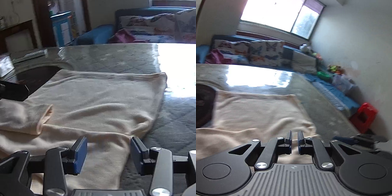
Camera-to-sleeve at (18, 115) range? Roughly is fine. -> 11 inches.
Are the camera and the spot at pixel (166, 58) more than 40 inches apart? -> No.
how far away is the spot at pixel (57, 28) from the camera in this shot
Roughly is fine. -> 121 inches.
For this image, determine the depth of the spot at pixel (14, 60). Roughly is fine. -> 27 inches.
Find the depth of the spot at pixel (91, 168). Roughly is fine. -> 7 inches.
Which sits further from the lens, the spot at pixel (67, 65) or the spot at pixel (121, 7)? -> The spot at pixel (121, 7).
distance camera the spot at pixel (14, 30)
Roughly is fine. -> 85 inches.
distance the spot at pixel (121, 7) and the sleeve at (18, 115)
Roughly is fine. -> 78 inches.
